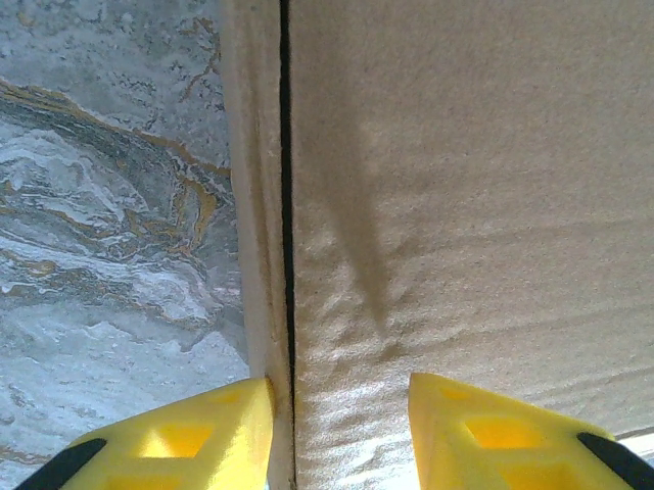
### Guess how far the spot at pixel (8, 371) is from the lens. [meters] Answer in a sentence.
The z-distance from the camera to the spot at pixel (8, 371) is 0.127 m.

### How far is the spot at pixel (342, 112) from where the picture was taken? [meters] Answer in a sentence.
The photo places the spot at pixel (342, 112) at a depth of 0.109 m.

### Report the depth value at the spot at pixel (593, 167). [meters] Answer in a sentence.
The spot at pixel (593, 167) has a depth from the camera of 0.139 m.

